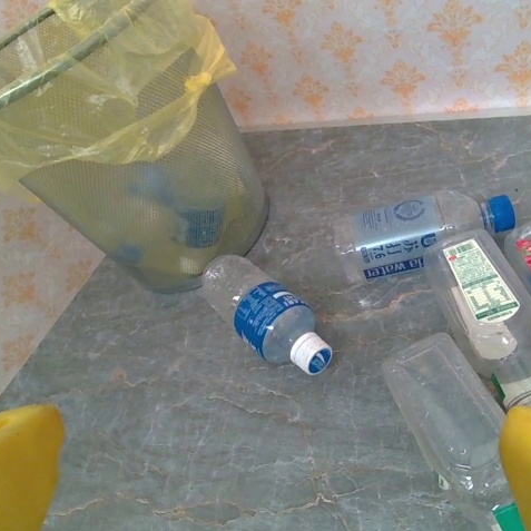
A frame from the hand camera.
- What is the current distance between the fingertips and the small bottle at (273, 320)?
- 28 centimetres
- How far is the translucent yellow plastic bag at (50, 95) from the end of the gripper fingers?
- 33 centimetres
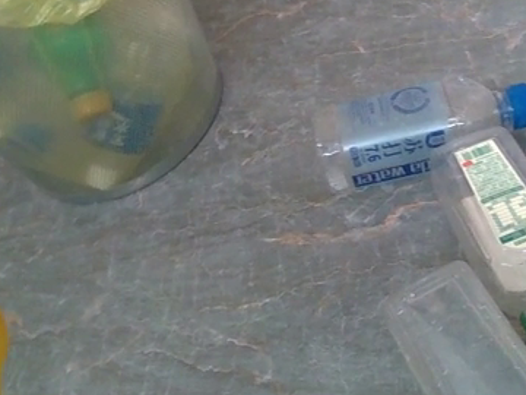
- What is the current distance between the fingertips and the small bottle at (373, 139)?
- 32 centimetres
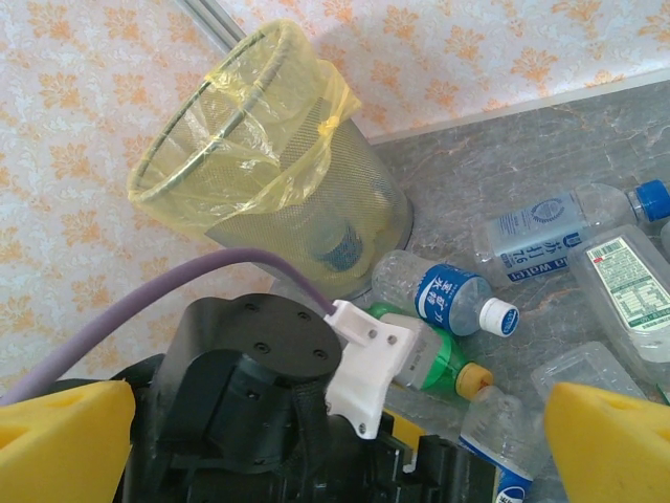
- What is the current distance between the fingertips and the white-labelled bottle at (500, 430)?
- 26 centimetres
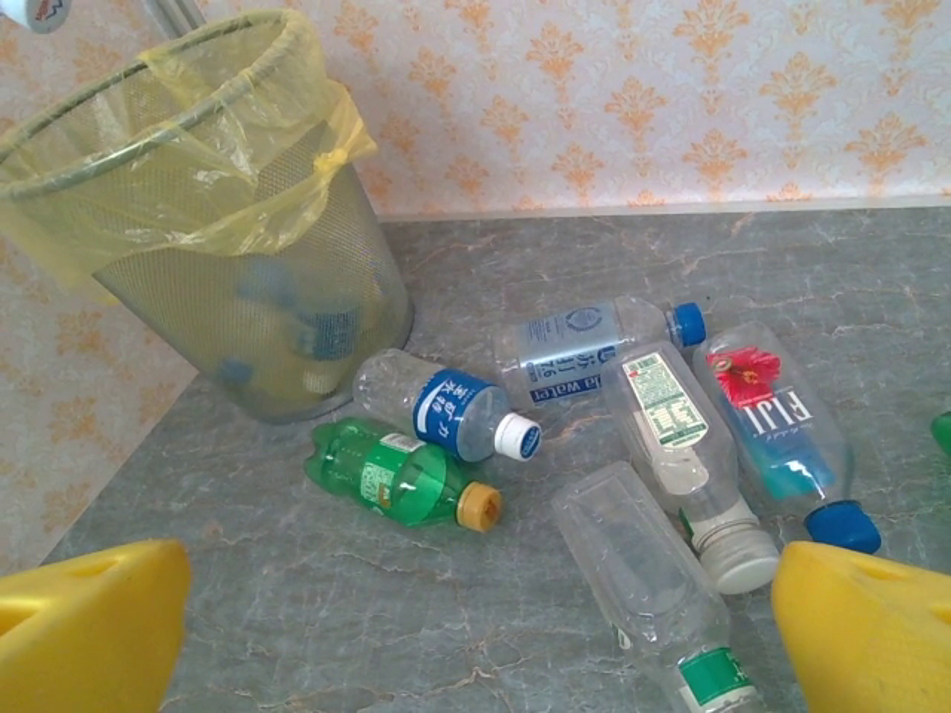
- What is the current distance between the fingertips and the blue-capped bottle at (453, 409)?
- 33 centimetres
